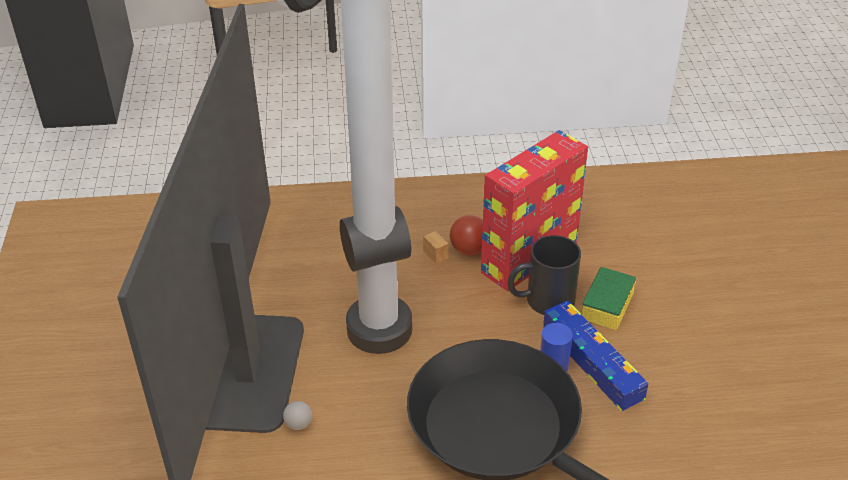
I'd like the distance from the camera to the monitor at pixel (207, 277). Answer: ~4.4 feet
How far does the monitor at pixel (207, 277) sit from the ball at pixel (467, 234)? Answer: ~1.6 feet
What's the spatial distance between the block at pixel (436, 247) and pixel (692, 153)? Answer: ~5.6 feet
